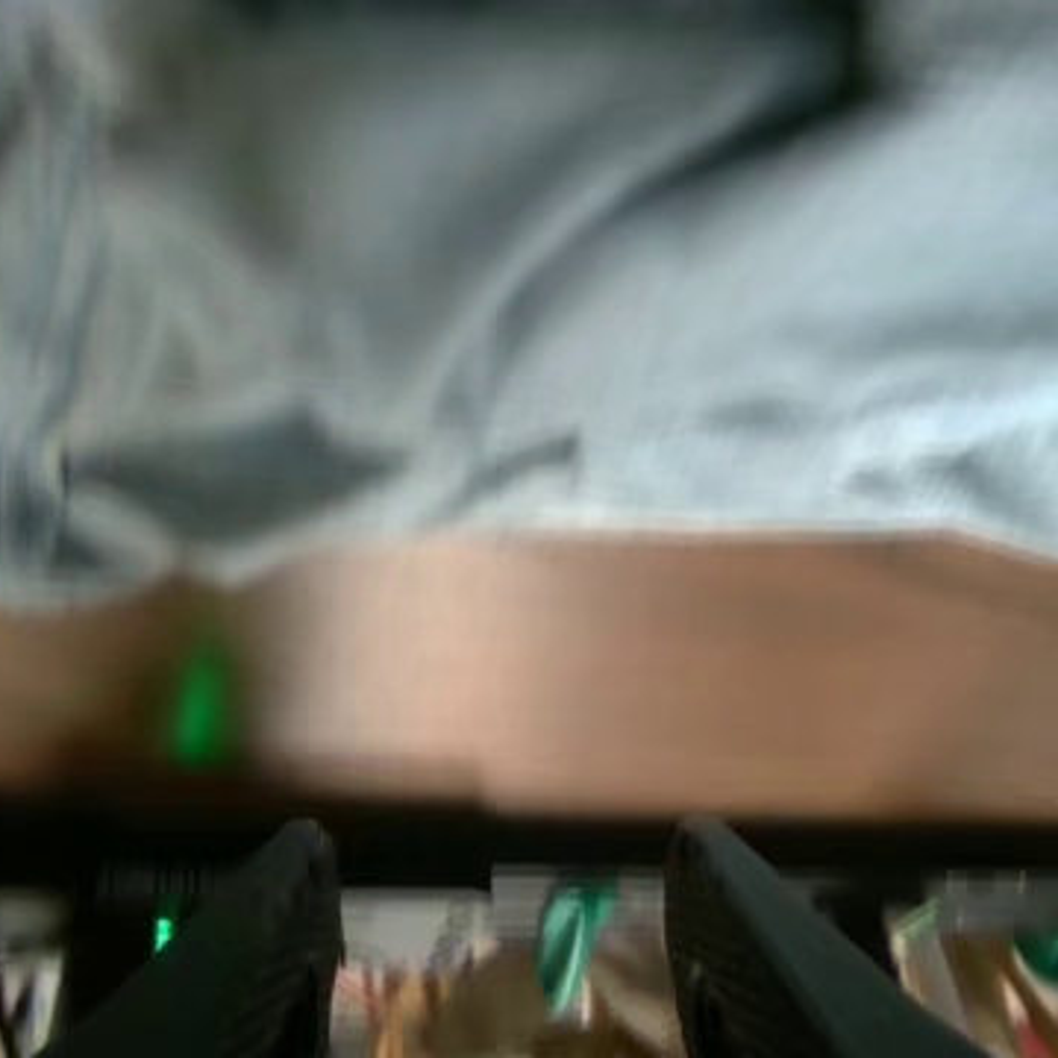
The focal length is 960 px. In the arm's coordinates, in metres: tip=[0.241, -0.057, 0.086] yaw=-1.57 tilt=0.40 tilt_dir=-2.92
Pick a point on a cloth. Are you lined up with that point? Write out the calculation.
Cloth: pixel (545, 265)
Spot straight below the gripper: (448, 285)
Offset right in the picture ~ 0.016 m
Offset up in the picture ~ 0.003 m
Picture right, in the arm's axes = (cos(yaw), sin(yaw)) = (cos(-1.57), sin(-1.57)) = (0.001, -1.000)
Picture up, in the arm's axes = (-sin(yaw), cos(yaw)) = (1.000, 0.001)
Move = offset right * picture right + offset up * picture up = 0.016 * (0.001, -1.000) + 0.003 * (1.000, 0.001) = (0.003, -0.016) m
Goal = tip + move = (0.241, -0.057) + (0.003, -0.016) = (0.244, -0.073) m
Distance to move = sqrt(0.003**2 + (-0.016)**2) = 0.016 m
Lined up (within 0.02 m)? 0.016 < 0.02, so yes
